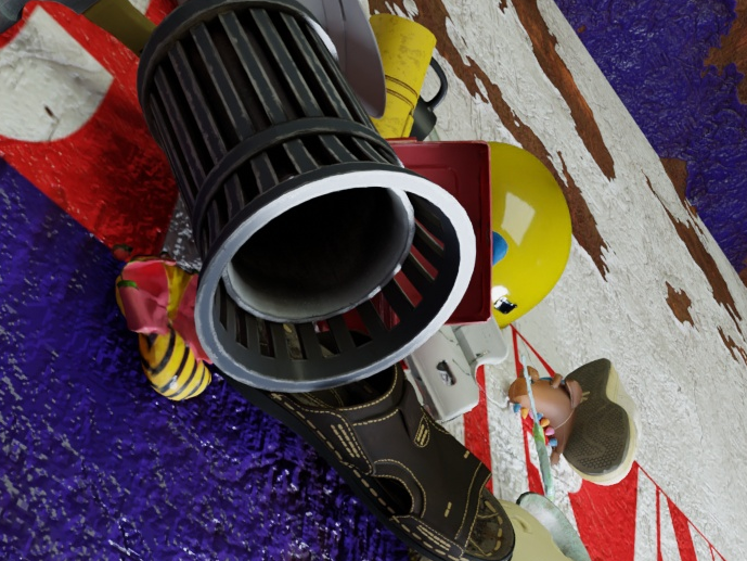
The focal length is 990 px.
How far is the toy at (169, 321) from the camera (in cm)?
61.0
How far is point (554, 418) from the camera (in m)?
1.056
